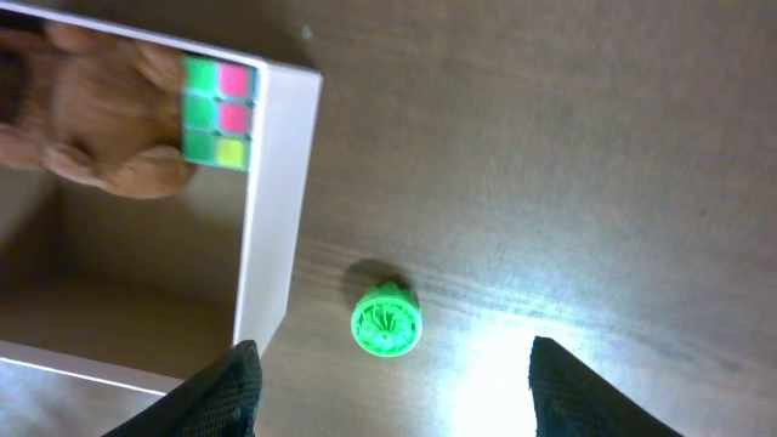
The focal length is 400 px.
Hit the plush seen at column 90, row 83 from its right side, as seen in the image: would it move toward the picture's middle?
No
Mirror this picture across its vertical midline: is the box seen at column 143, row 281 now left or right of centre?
Right
